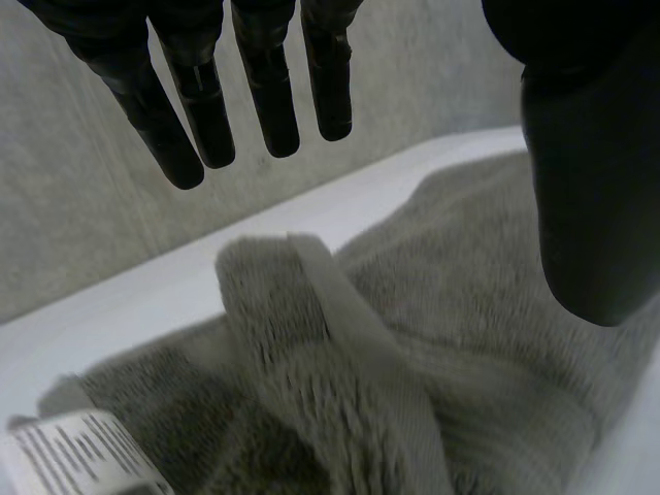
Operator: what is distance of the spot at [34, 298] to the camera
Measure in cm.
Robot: About 49.4 cm
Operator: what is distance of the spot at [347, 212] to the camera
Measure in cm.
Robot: About 52.5 cm
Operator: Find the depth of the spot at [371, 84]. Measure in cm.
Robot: About 79.6 cm
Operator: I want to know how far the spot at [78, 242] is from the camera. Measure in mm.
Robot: About 518 mm
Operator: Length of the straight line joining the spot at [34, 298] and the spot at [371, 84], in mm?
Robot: About 663 mm
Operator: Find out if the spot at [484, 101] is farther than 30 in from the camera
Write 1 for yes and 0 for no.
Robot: 1
